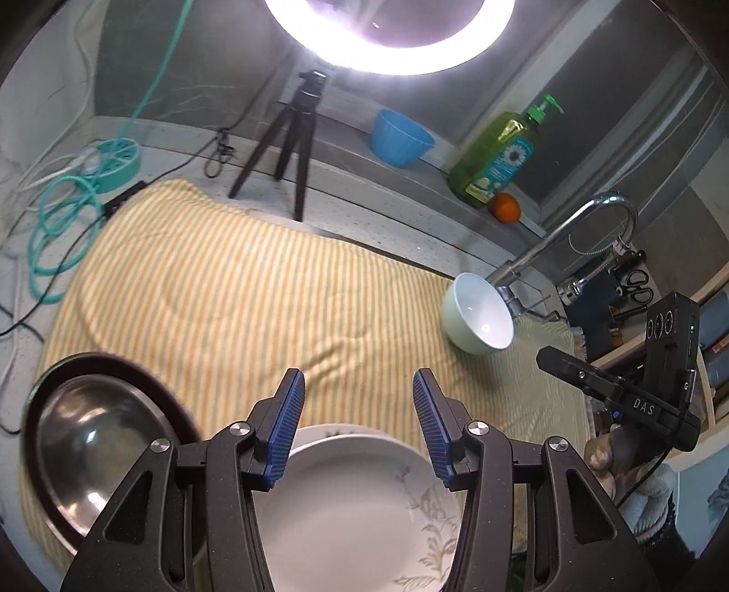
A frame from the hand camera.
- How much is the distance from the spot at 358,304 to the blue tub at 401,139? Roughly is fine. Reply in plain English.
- I'd say 27 cm.
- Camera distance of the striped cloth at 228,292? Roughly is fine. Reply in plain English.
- 25 cm.
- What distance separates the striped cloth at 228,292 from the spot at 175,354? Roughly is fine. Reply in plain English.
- Just about 8 cm.
